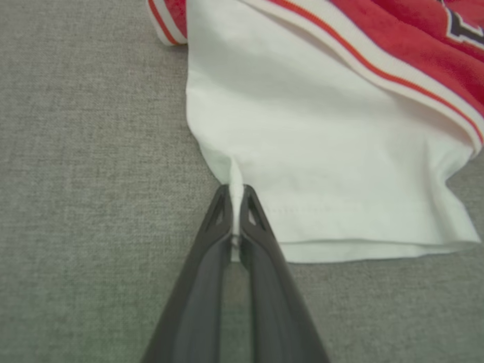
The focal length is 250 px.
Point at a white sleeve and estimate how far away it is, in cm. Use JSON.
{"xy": [346, 154], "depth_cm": 11.4}
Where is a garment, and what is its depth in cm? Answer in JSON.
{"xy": [351, 94], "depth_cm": 11.5}
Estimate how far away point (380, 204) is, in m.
0.108
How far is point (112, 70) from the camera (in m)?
0.119
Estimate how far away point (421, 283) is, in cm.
9.9
